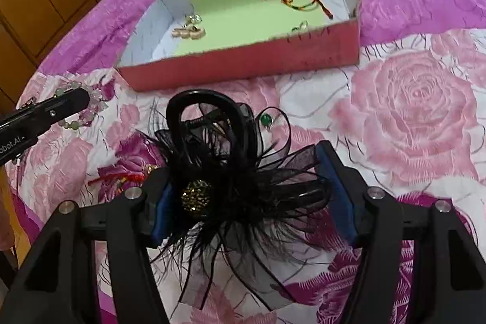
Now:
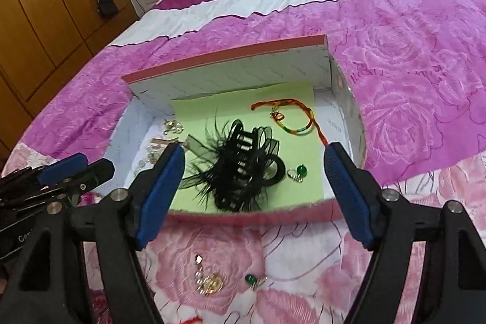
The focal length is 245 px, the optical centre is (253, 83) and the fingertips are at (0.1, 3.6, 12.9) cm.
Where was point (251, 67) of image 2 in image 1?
out of view
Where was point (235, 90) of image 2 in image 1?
out of view
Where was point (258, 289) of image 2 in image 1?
[274, 127]
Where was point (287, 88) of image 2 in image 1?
out of view
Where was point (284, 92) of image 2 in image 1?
out of view
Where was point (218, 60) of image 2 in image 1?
out of view
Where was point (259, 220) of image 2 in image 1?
[272, 68]
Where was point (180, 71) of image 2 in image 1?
out of view
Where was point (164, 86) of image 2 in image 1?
out of view
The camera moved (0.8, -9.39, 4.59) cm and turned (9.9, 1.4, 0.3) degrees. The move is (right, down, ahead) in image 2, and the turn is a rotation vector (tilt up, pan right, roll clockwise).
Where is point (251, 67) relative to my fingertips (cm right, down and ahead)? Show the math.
Match in image 1: out of view, so can't triangulate
Depth ≈ 27.6 cm
Right of the camera = (x - centre x) * depth / focal length = (251 - 253) * 27.6 / 245 = -0.2 cm
Down from the camera = (y - centre y) * depth / focal length = (67 - 83) * 27.6 / 245 = -1.8 cm
From the fingertips = (right, down, depth) - fingertips = (-0.2, -1.8, 27.6) - (0.1, 3.6, 12.9) = (-0.3, -5.4, 14.7) cm
Would the fingertips close on that exact spot? no
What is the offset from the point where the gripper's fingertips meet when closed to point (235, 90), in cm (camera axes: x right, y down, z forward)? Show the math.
Match in image 1: out of view, so can't triangulate
Depth ≈ 30.7 cm
Right of the camera = (x - centre x) * depth / focal length = (235 - 253) * 30.7 / 245 = -2.3 cm
Down from the camera = (y - centre y) * depth / focal length = (90 - 83) * 30.7 / 245 = 0.9 cm
From the fingertips = (right, down, depth) - fingertips = (-2.3, 0.9, 30.7) - (0.1, 3.6, 12.9) = (-2.4, -2.7, 17.8) cm
Would the fingertips close on that exact spot? no
